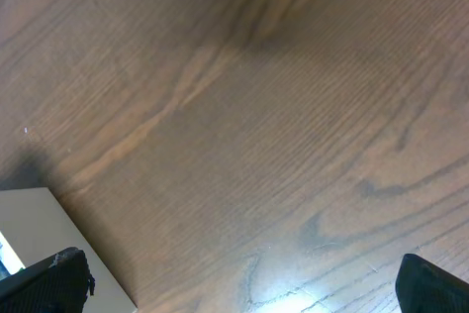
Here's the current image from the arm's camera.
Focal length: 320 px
The along-axis distance from the fingertips to the box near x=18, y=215 works out to 20.4 cm.
To be in line with the box, the fingertips should slide 23.1 cm to the left.
